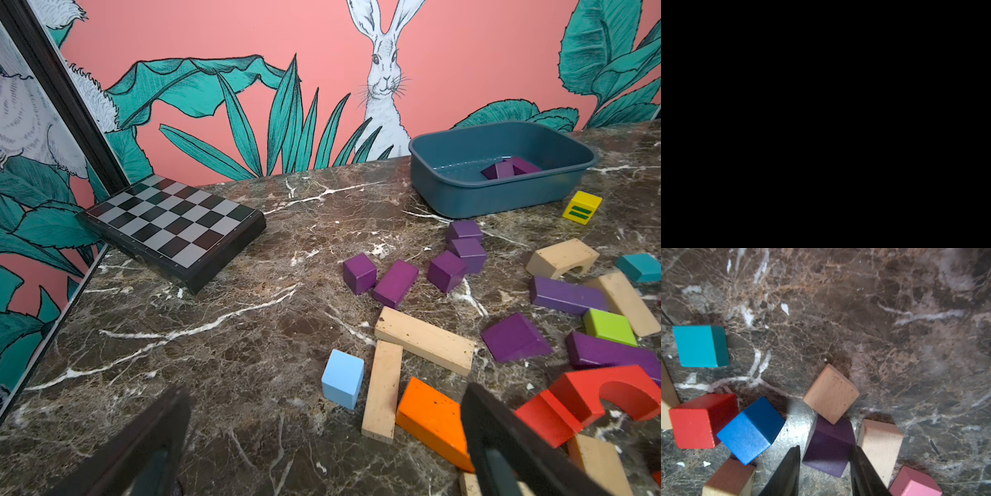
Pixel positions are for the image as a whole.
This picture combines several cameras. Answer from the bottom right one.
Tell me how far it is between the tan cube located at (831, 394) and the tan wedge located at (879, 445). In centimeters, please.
Roughly 6 cm.
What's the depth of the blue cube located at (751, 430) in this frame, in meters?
Roughly 0.09 m.
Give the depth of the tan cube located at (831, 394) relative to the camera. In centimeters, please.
Roughly 10 cm.
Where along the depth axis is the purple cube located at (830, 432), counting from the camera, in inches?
Roughly 4 in.
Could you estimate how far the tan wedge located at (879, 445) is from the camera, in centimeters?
Roughly 11 cm.
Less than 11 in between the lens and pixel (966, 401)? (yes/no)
Yes.
